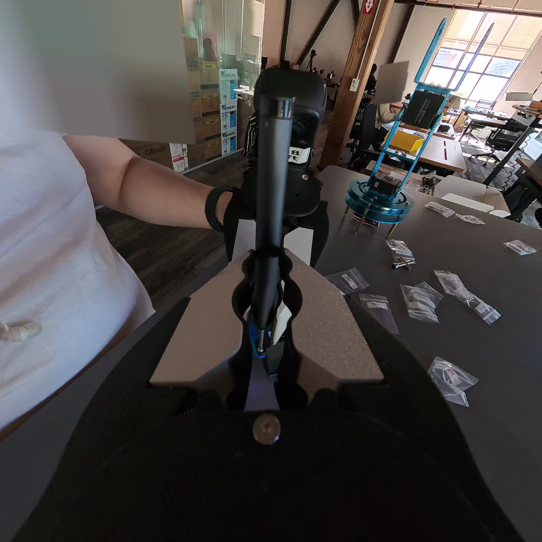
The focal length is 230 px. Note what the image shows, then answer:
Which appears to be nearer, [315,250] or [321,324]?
[321,324]

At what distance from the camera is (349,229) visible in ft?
1.53

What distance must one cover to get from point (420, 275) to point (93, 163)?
520 millimetres

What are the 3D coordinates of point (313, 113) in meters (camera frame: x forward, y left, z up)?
(0.139, -0.026, 0.096)

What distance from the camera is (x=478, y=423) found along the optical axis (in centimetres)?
23.1

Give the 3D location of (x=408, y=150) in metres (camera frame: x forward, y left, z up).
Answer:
(2.135, -1.295, 1.130)

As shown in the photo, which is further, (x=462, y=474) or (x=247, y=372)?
(x=247, y=372)

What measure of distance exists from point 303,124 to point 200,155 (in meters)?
3.35

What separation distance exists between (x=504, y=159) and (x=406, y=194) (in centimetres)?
482.4

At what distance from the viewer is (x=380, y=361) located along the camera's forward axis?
0.07m

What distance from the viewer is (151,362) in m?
0.07

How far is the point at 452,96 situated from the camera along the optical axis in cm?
347.8

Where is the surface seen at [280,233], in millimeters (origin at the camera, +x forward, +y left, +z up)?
(135, -6, 22)

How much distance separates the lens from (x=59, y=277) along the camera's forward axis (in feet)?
0.68

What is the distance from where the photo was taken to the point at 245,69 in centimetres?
319.3

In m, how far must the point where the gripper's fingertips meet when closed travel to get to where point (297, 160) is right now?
0.10

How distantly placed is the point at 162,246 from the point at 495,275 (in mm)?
1940

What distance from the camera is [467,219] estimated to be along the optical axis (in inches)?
22.22

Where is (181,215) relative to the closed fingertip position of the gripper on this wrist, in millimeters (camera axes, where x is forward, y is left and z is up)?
(169, 124, 66)

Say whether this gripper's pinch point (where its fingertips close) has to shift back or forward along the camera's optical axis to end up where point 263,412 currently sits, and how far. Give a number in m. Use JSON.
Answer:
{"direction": "back", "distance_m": 0.100}

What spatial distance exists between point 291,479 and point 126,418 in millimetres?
41

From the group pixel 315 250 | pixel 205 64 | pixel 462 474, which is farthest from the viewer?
pixel 205 64

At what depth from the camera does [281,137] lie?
0.10 meters

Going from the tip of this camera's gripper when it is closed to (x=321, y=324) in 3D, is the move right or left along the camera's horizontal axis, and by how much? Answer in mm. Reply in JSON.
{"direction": "right", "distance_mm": 20}

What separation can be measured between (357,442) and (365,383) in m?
0.02

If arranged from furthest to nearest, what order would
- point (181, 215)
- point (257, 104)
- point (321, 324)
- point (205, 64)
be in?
point (205, 64) > point (181, 215) > point (257, 104) > point (321, 324)
